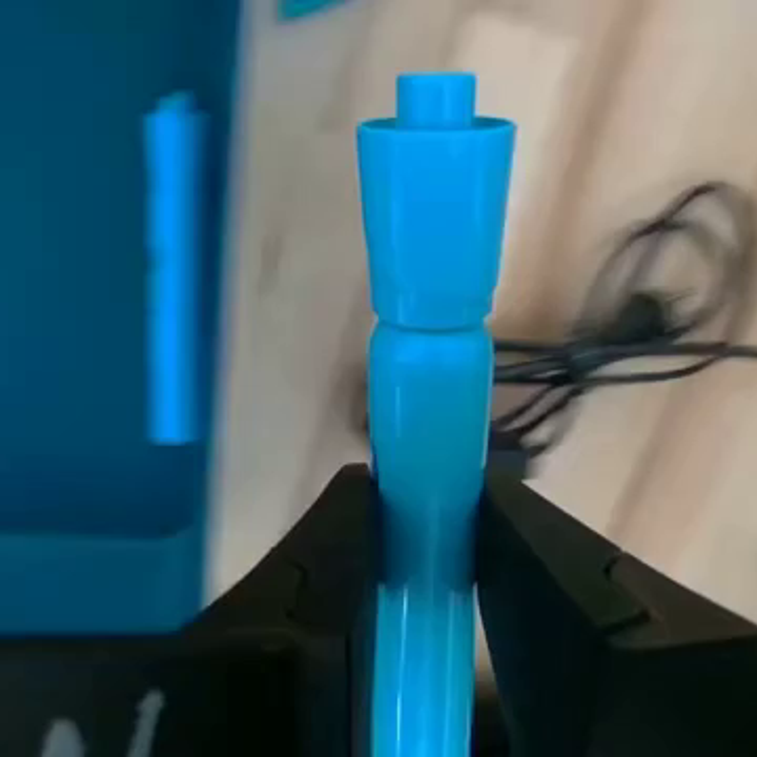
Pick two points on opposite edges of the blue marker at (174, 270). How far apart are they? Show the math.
Real size ≈ 12.2 cm
Opposite edges: (174, 95), (174, 444)
Apparent size = 444 - 95 = 349 px
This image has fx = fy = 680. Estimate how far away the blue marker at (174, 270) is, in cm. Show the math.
Distance from the camera = focal length * real size / apparent size = 680 * 12.2 / 349 = 23.8 cm
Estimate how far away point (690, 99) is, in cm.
25.5
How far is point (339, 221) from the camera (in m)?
0.25
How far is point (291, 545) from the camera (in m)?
0.08
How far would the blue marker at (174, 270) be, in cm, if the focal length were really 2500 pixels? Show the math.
Distance from the camera = focal length * real size / apparent size = 2500 * 12.2 / 349 = 87.4 cm
